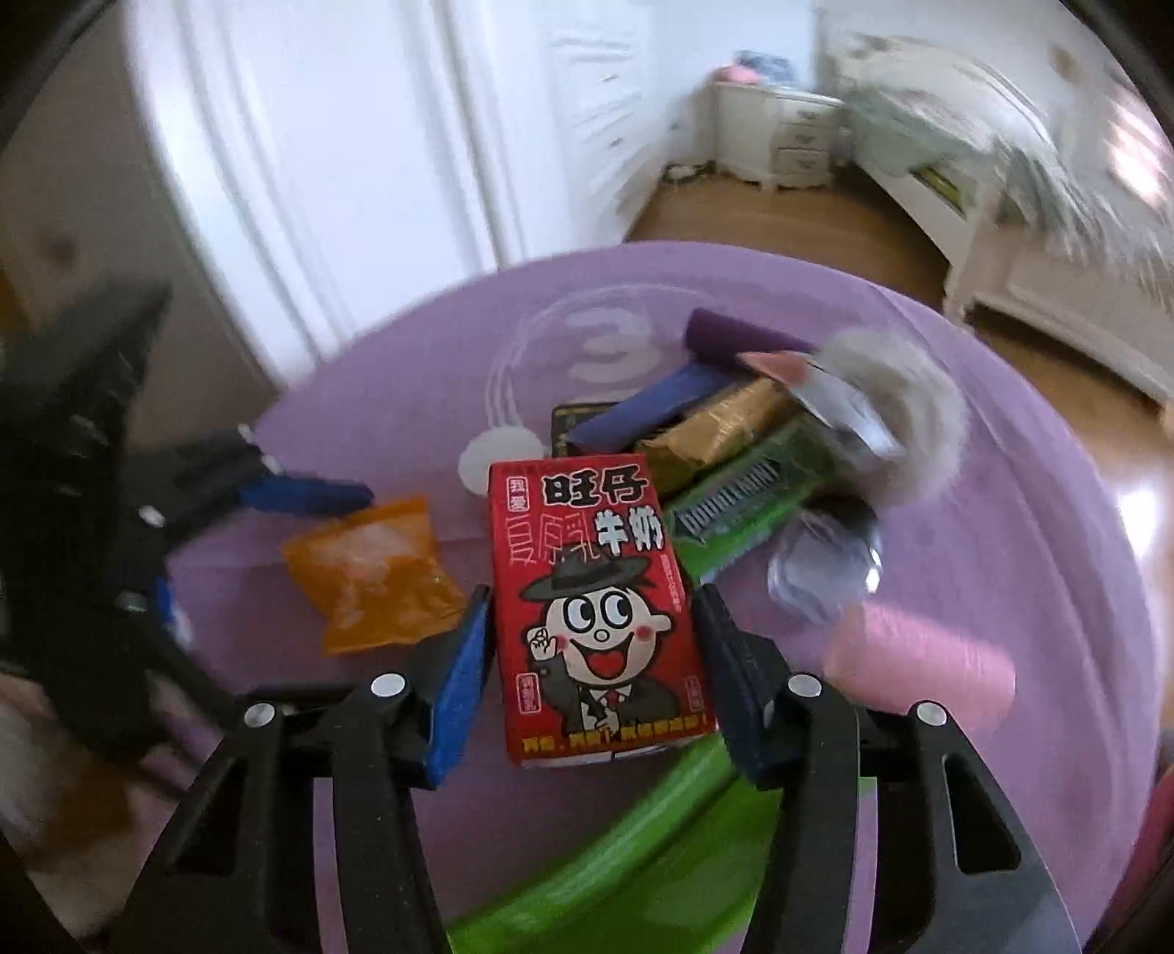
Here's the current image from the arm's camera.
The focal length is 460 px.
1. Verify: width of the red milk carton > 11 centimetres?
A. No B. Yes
A. No
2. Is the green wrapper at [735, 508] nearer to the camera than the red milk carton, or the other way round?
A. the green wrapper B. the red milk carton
B. the red milk carton
